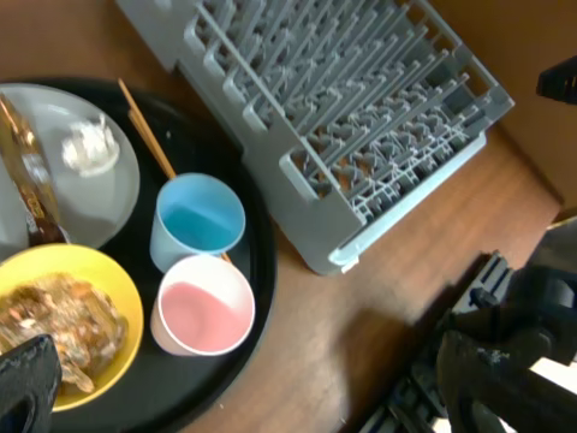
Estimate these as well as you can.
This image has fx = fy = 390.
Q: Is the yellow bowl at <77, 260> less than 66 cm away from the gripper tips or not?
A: Yes
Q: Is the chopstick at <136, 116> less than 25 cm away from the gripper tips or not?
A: No
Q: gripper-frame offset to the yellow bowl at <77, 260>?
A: Left by 14.3 cm, down by 10.1 cm, forward by 20.2 cm
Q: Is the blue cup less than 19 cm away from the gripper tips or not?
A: No
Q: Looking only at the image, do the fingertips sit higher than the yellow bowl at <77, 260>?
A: No
